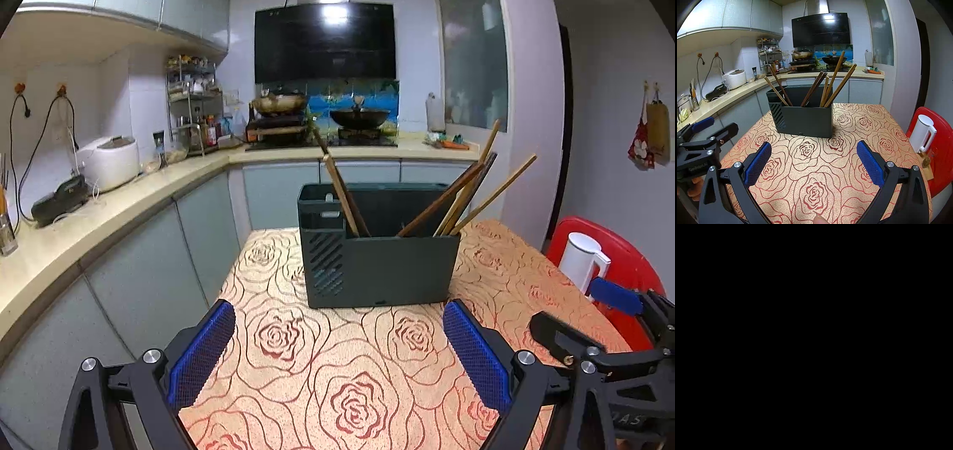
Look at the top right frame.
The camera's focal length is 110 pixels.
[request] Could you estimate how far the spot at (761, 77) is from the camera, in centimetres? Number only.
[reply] 123.9
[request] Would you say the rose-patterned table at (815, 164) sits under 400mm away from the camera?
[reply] Yep.
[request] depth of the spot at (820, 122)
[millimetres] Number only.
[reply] 320
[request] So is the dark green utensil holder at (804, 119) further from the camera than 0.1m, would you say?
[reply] Yep.
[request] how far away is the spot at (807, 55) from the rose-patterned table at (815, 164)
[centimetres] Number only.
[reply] 129.6
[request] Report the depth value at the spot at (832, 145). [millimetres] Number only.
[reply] 311
